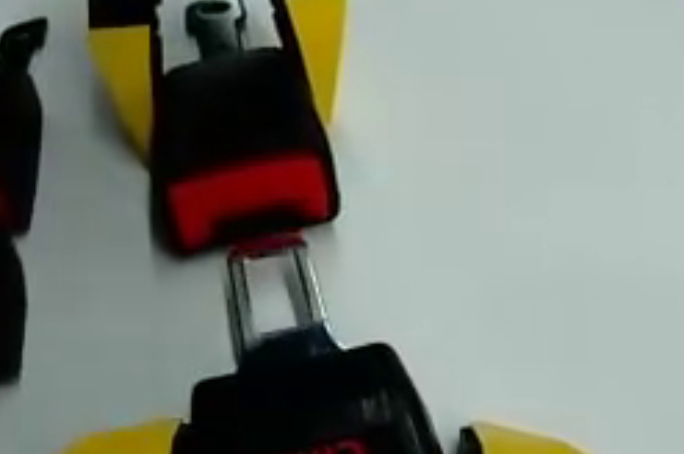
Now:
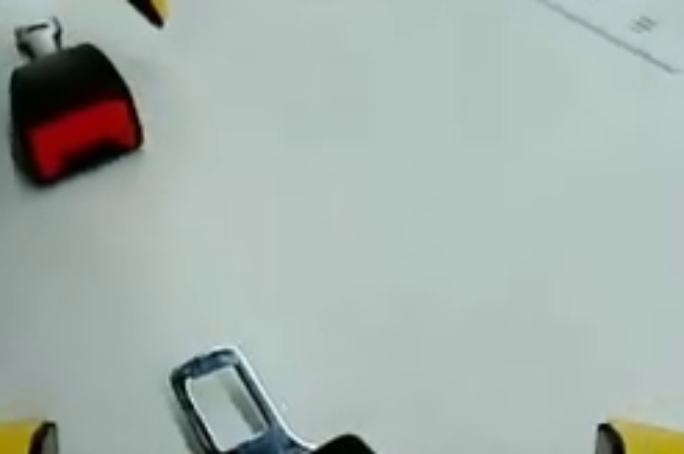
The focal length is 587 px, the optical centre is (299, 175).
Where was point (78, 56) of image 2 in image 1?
[260, 66]
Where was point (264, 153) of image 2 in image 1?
[507, 259]
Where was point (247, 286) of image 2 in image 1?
out of view
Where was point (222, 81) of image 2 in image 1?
[452, 125]
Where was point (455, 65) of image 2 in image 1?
out of view
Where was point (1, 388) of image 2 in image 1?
out of view
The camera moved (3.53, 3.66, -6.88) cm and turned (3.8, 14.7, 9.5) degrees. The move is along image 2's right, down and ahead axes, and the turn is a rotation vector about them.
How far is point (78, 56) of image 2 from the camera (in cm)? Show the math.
Same point in image 1: (260, 66)
Lens distortion: too large to triangulate
Depth by eye ≈ 24.8 cm
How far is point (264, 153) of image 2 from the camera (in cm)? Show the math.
Same point in image 1: (507, 259)
Lens distortion: too large to triangulate
Depth by eye ≈ 23.4 cm
